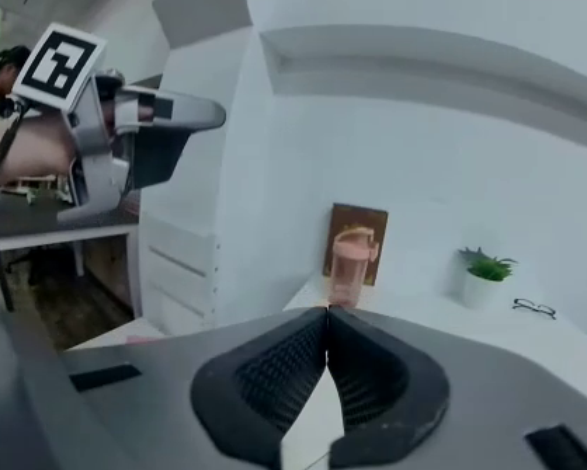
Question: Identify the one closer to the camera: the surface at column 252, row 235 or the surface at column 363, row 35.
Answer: the surface at column 363, row 35

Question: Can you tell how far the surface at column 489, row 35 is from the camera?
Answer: 9.4 inches

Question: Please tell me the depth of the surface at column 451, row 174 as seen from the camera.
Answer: 18.9 inches

